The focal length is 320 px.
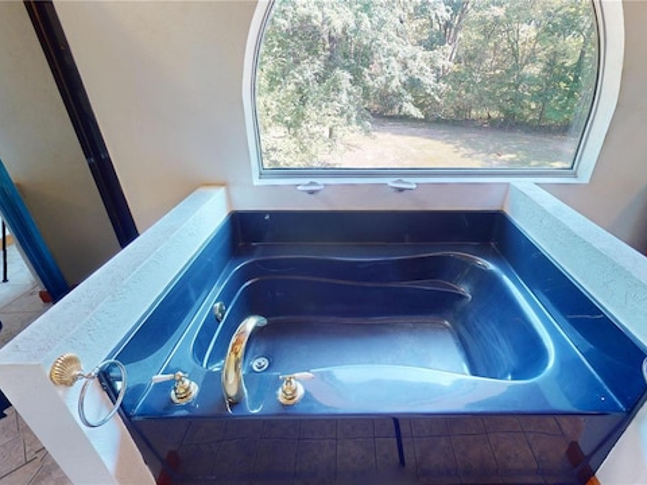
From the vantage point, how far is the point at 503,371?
1.30m

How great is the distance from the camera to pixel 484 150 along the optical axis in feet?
5.53

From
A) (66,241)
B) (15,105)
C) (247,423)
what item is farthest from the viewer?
(66,241)

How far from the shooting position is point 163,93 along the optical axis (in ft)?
5.12

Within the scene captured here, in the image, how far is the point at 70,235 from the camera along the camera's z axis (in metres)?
2.14

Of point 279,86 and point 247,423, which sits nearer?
point 247,423

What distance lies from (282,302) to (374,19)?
4.82 feet

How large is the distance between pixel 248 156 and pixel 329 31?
697mm

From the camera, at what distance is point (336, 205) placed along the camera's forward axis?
176cm

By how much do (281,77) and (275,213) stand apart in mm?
676

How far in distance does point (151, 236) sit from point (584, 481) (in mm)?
1771

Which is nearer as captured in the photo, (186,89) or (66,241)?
(186,89)

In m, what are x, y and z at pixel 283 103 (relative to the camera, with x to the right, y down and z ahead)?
(-0.19, -0.70, 1.66)

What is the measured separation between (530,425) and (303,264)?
3.94 feet

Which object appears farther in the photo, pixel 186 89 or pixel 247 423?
pixel 186 89

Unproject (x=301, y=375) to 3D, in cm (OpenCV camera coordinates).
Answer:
(-6, 41, 101)

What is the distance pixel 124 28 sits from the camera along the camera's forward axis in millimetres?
1441

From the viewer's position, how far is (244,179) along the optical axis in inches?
68.2

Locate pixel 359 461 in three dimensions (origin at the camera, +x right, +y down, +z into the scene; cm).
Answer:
(12, 72, 105)

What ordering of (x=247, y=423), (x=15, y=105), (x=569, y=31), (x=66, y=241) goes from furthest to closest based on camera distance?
(x=66, y=241)
(x=15, y=105)
(x=569, y=31)
(x=247, y=423)

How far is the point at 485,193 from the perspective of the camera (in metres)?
1.65

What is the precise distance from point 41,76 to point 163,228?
1061 millimetres

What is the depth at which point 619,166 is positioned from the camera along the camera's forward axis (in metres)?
1.52
